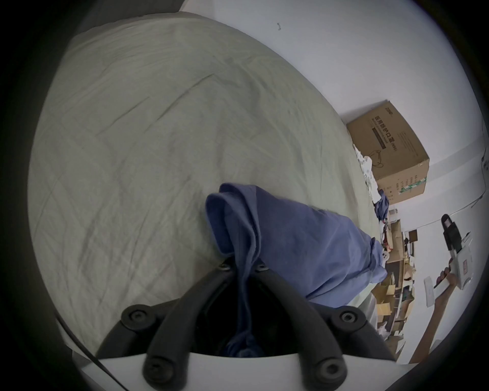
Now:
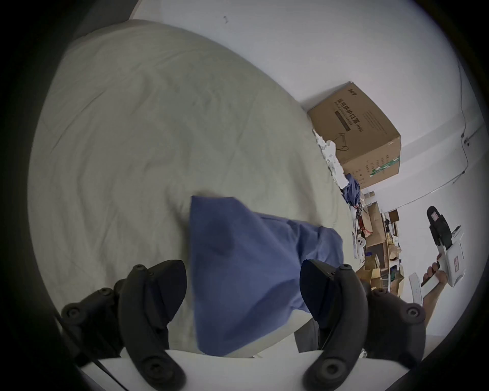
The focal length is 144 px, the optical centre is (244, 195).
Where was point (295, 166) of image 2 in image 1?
[349, 179]
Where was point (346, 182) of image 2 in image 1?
[379, 197]
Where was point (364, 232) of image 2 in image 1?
[387, 247]
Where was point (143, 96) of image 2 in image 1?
[250, 95]
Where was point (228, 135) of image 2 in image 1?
[314, 148]
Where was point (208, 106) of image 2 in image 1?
[296, 117]
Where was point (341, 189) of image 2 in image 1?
[374, 204]
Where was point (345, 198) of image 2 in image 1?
[376, 212]
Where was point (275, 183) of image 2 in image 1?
[342, 193]
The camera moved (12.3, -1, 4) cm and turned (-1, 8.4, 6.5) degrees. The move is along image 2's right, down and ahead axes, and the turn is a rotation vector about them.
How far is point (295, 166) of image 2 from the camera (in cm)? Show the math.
Match in image 1: (349, 179)
Lens distortion: too large to triangulate
Estimated depth: about 38.3 cm
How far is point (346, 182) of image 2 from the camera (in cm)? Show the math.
Match in image 1: (379, 197)
Lens distortion: too large to triangulate
Estimated depth: about 69.4 cm
